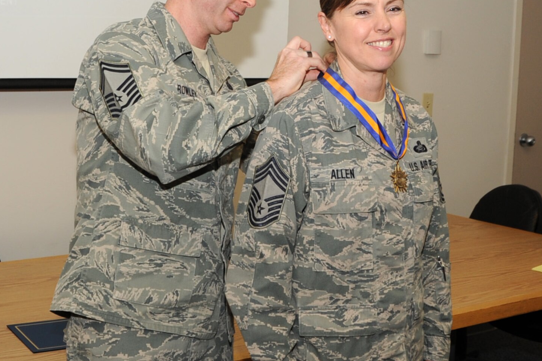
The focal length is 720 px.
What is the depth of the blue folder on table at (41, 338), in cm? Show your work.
Edges: (7, 327), (68, 320)
Physical size: about 16.7 cm
Size in the image = sqrt((68 - 7)^2 + (327 - 320)^2) = 61 px
Depth = focal length * physical size / size in the image = 720 * 16.7 / 61 = 197.1 cm
